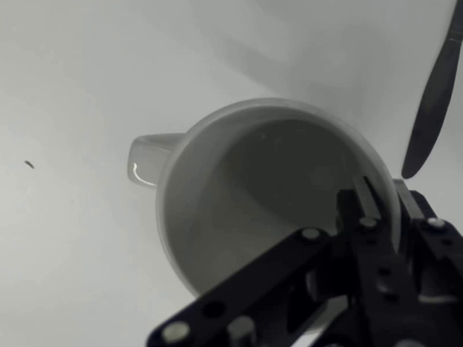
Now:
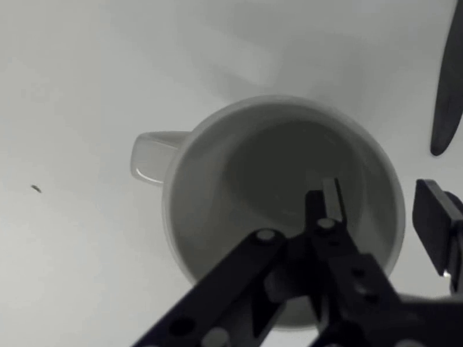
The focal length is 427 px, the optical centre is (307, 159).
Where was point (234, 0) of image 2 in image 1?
[235, 12]
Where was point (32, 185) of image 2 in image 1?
[25, 160]
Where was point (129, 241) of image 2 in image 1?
[115, 223]
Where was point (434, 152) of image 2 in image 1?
[404, 175]
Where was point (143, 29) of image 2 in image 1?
[144, 27]
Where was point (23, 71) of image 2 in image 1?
[22, 52]
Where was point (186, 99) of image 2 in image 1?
[180, 99]
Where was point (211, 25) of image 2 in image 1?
[210, 33]
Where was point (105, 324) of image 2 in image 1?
[87, 293]
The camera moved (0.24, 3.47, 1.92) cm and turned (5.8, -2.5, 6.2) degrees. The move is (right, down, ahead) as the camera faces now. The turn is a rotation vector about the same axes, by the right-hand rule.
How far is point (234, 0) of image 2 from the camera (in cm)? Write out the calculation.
Same point in image 1: (235, 12)
Lens distortion: small
Without the rotation = (235, 12) rotated by (-5.8, 2.5, -6.2) degrees = (243, 67)
Shift in y = 67 - 0 = 67 px
Pixels from centre = 67 - 159 = -92 px
Depth = (focal length * move down - pixels from centre * move ahead) / shift = (427 * 3.47 - (-92) * 1.92) / 67 = (1481.69 - (-176.64)) / 67 = 1658.33 / 67 = 24.8 cm
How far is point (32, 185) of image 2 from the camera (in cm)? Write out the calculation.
Same point in image 1: (25, 160)
Lens distortion: small
Without the rotation = (25, 160) rotated by (-5.8, 2.5, -6.2) degrees = (53, 232)
Shift in y = 232 - 185 = 47 px
Pixels from centre = 232 - 159 = 73 px
Depth = (focal length * move down - pixels from centre * move ahead) / shift = (427 * 3.47 - 73 * 1.92) / 47 = (1481.69 - 140.16) / 47 = 1341.53 / 47 = 28.5 cm
